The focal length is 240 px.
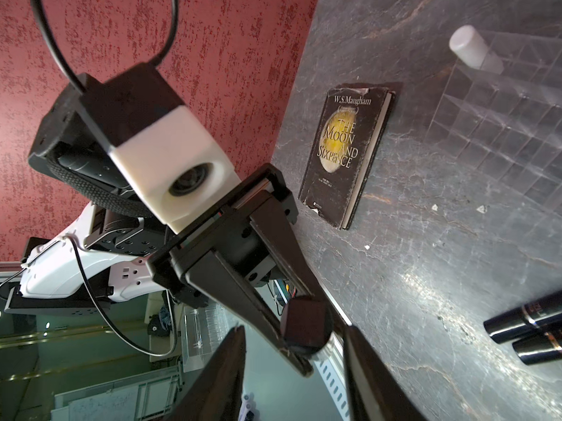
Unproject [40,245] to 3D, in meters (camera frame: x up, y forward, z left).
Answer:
(-0.042, 0.316, 0.307)

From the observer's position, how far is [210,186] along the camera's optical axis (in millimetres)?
111

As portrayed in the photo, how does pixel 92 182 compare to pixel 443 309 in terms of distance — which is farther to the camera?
pixel 443 309

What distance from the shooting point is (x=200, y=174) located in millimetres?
100

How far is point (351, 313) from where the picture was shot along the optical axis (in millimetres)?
389

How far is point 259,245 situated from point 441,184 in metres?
0.24

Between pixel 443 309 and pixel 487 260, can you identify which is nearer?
pixel 487 260

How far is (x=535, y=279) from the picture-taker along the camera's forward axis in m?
0.21

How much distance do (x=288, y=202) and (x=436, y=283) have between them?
22.2cm

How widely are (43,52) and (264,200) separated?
592 millimetres

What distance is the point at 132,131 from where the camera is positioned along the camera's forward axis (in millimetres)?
80

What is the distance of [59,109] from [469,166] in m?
0.37

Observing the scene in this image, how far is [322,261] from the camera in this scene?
45.9 centimetres

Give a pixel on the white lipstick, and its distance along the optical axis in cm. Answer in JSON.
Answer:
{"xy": [474, 49], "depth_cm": 19.0}

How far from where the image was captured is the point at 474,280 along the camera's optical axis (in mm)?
247

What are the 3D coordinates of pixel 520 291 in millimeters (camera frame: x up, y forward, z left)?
(-72, 216, -227)

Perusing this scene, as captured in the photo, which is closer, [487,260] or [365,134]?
[487,260]

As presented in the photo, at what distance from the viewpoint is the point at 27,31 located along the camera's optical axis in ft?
1.42
